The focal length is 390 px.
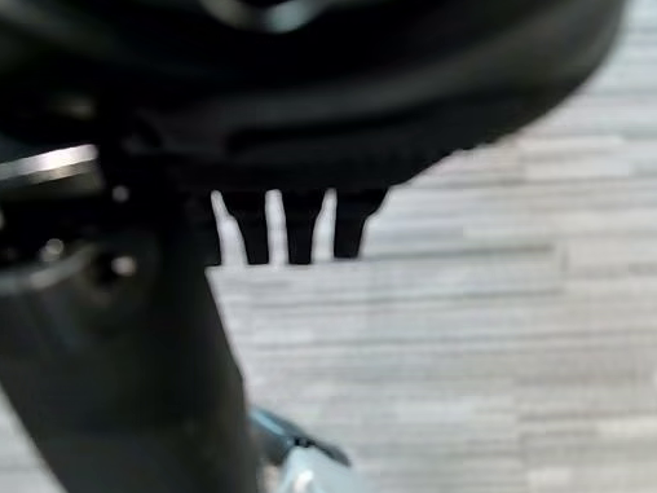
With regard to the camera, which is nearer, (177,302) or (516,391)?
(177,302)

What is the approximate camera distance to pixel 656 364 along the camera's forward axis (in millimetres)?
650

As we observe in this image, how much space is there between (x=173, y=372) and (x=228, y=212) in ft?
0.187

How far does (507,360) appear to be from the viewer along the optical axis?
2.099 ft

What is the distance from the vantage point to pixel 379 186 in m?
0.071

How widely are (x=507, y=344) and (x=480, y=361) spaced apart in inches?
2.09

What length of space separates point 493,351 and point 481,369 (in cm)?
3.5

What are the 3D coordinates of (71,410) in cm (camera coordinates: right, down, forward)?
(-3.9, 2.5, 5.6)

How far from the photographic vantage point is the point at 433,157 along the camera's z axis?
6.5cm

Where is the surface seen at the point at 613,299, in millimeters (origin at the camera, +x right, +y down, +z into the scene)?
(463, 88, 681)

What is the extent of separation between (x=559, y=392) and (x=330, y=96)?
719 millimetres

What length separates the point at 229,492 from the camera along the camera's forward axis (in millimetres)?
82

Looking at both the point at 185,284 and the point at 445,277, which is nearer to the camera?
the point at 185,284

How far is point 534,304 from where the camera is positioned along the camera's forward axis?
26.46 inches

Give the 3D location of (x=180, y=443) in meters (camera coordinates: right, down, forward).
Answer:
(-0.027, 0.036, 0.068)

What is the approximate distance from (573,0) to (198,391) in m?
0.072

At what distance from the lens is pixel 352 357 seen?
0.627 metres

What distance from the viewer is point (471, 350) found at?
64.2cm

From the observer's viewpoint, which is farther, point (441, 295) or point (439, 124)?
point (441, 295)

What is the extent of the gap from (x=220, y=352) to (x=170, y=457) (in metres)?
0.021

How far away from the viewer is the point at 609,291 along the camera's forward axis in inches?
26.97
